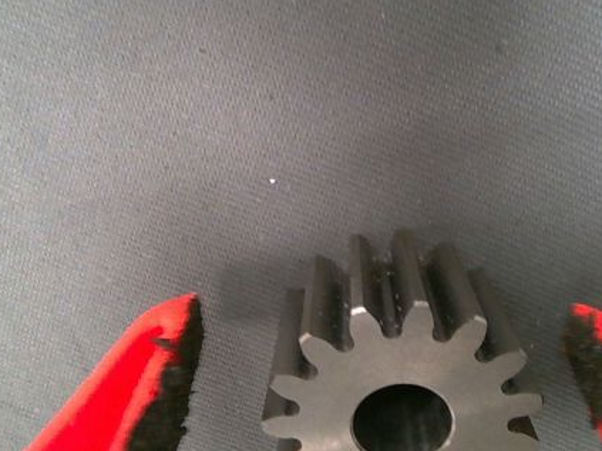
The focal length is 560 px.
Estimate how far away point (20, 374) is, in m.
0.114
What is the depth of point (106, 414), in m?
0.066
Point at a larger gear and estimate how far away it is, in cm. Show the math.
Position in the image: (400, 400)
Edges: (272, 376), (521, 376)
Span in the image = 521 − 272 = 249 px
True span ≈ 3.7 cm
Distance from the camera = focal length × true span / span in the image = 560 × 3.7 / 249 = 8.3 cm
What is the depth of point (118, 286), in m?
0.106
